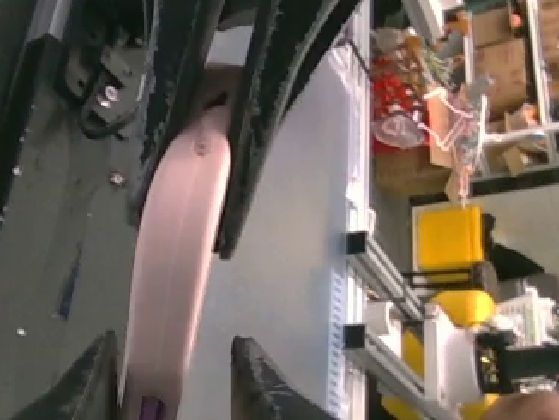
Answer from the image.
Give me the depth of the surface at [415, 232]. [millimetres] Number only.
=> 4404
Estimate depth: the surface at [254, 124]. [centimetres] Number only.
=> 12.3
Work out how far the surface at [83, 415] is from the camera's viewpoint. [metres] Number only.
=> 0.093
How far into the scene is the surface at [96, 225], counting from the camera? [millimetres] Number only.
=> 415
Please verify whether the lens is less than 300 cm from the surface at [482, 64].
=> No
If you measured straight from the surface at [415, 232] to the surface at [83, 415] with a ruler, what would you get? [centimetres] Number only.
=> 440.1
